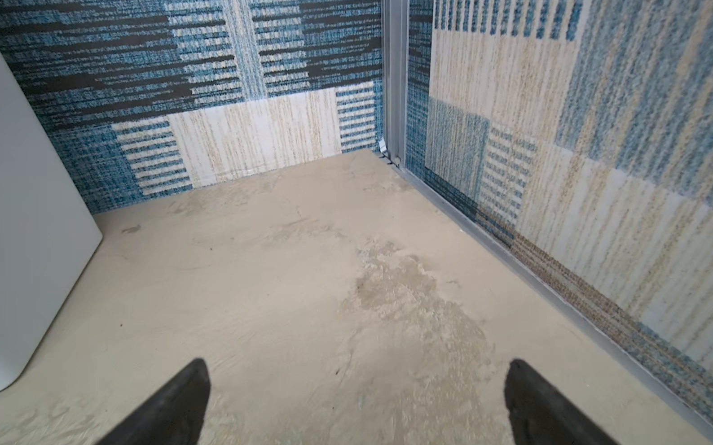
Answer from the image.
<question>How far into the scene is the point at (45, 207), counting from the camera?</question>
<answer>29.3 centimeters</answer>
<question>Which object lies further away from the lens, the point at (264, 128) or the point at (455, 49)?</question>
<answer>The point at (264, 128)</answer>
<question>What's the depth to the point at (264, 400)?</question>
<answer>21.8 centimeters</answer>
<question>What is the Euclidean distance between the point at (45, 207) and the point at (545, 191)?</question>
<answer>49.7 centimeters</answer>
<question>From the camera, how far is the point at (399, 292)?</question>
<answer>28.6 centimeters</answer>
